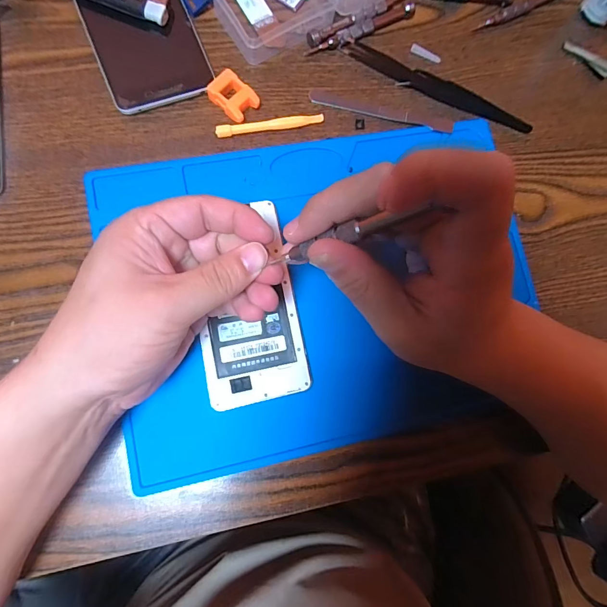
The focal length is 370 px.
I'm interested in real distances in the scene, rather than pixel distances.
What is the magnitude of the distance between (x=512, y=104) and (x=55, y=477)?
1.416ft

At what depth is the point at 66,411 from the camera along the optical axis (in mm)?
177

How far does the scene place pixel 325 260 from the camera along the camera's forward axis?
0.159 metres

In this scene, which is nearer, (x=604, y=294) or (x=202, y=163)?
(x=202, y=163)

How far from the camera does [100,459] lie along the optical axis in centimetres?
25.0

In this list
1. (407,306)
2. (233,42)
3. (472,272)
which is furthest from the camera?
(233,42)

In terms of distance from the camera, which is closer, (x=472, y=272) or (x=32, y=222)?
(x=472, y=272)

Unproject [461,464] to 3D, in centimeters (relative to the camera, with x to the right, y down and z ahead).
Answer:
(11.9, 12.1, 28.2)

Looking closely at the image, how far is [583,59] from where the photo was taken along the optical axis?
13.42 inches

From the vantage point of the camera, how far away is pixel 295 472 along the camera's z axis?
26.3 centimetres

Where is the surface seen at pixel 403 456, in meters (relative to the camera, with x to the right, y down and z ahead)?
(0.074, 0.113, 0.276)

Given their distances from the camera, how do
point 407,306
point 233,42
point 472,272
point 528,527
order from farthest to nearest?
point 528,527 → point 233,42 → point 407,306 → point 472,272

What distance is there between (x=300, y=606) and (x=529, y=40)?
521 mm

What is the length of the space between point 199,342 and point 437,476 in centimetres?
20.2

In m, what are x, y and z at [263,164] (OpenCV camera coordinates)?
(-0.031, -0.107, 0.289)

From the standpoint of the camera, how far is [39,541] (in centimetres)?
23.7

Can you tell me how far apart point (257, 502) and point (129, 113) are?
0.974 feet

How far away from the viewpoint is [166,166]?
280 millimetres

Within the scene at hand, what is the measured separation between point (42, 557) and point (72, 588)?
306 millimetres

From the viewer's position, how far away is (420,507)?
488 mm

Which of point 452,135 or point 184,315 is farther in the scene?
point 452,135

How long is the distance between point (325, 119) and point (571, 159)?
0.716 ft

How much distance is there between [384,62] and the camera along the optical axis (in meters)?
0.315
